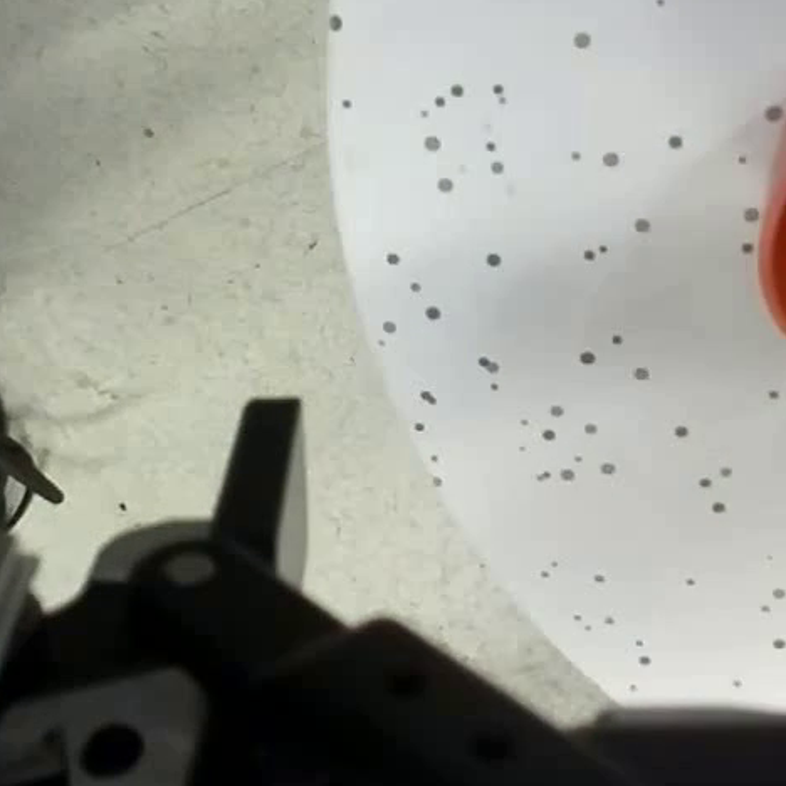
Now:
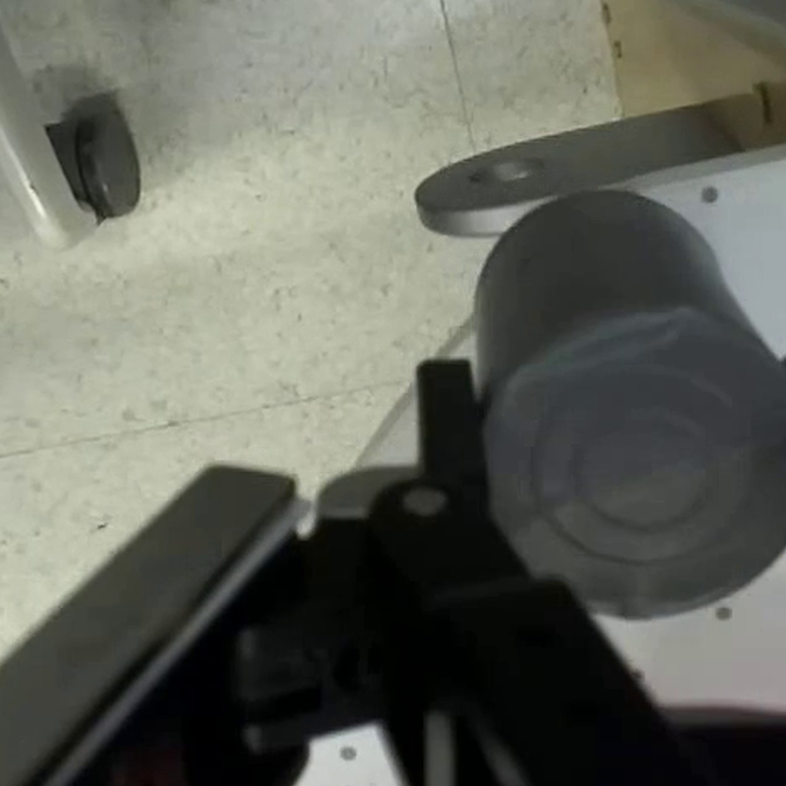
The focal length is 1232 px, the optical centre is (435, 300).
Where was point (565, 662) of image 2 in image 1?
on the gripper
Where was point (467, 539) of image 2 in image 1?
on the gripper
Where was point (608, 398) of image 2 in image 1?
moved
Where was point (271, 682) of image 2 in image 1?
on the gripper
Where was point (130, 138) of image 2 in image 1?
out of view
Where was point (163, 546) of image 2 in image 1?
on the gripper
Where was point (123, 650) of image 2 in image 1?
on the gripper
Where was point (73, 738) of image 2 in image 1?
on the gripper
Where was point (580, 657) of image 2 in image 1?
on the gripper
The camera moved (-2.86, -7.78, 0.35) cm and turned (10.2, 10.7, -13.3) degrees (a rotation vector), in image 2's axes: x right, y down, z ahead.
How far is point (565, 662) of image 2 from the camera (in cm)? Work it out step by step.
Same point in image 1: it moves with the camera, so can't triangulate
Depth ~ 8.9 cm
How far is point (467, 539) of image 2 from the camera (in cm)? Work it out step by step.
Same point in image 1: it moves with the camera, so can't triangulate
Depth ~ 11.3 cm
